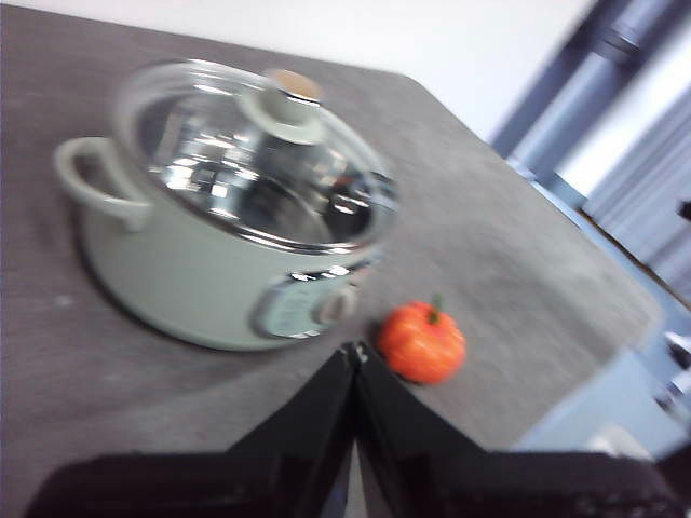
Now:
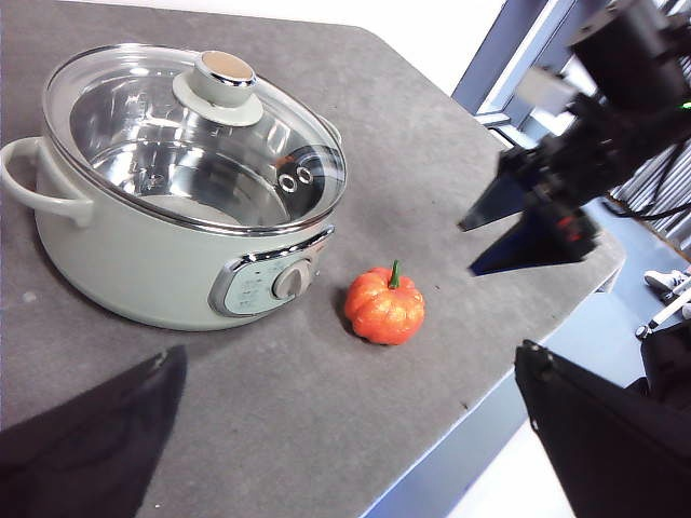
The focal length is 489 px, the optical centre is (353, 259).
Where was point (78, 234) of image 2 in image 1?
[127, 239]
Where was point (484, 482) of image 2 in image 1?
out of view
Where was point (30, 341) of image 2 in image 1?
[63, 344]
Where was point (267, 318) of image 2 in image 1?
[302, 344]
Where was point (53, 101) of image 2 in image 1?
[121, 105]
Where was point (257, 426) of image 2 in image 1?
hidden
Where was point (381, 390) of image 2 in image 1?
hidden
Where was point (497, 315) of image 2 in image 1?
[534, 366]
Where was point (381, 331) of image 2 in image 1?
[417, 368]
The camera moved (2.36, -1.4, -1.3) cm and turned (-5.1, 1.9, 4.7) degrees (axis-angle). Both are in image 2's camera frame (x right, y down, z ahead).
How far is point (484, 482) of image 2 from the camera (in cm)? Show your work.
In image 1: out of view, so can't triangulate
Depth by eye ≈ 44.6 cm
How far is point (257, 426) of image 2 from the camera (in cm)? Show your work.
In image 1: hidden, so can't triangulate
Depth by eye ≈ 39.5 cm
